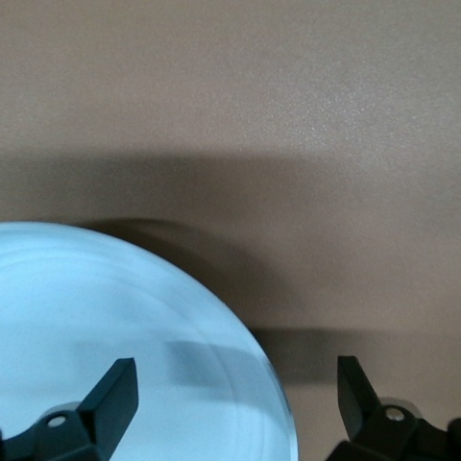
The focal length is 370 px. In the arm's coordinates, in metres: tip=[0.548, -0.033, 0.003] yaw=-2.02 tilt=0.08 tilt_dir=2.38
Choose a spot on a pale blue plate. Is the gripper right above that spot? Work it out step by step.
Pale blue plate: at (55, 302)
Where the gripper would land: (237, 367)
Gap right in the image ≈ -0.078 m
Gap up in the image ≈ 0.030 m
Image right, in the arm's axes = (cos(yaw), sin(yaw)) = (cos(-2.02), sin(-2.02)) = (-0.434, -0.901)
Image up, in the arm's axes = (-sin(yaw), cos(yaw)) = (0.901, -0.434)
Move = gap right × image right + gap up × image up = -0.078 × (-0.434, -0.901) + 0.030 × (0.901, -0.434) = (0.061, 0.057) m
New position = tip + move = (0.548, -0.033) + (0.061, 0.057) = (0.609, 0.024) m
Length of the move = √(0.061² + 0.057²) = 0.083 m
Lined up (within 0.02 m)? 0.083 ≥ 0.02, so no
